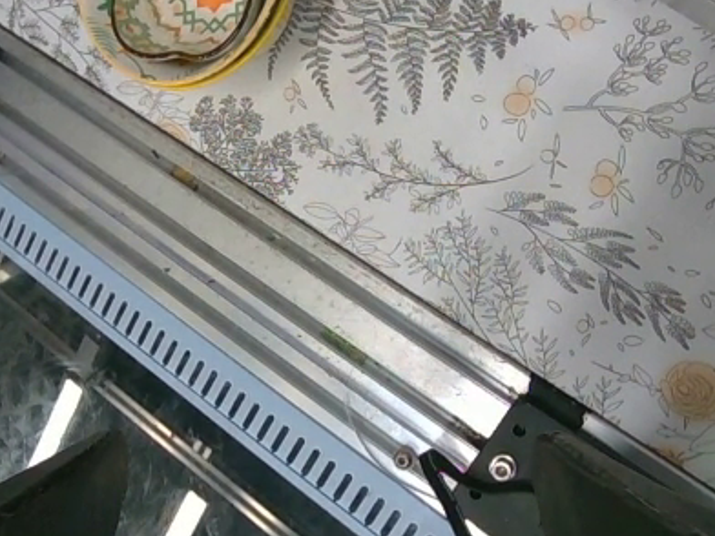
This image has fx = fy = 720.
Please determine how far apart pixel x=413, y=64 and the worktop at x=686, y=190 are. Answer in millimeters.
approx. 148 mm
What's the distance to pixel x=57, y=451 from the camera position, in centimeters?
approx. 10.6 cm
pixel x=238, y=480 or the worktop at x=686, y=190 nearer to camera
the worktop at x=686, y=190
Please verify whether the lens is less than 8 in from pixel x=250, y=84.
no
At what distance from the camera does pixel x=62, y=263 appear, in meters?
approx. 0.464 m
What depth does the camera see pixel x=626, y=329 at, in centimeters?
approx. 34.4 cm
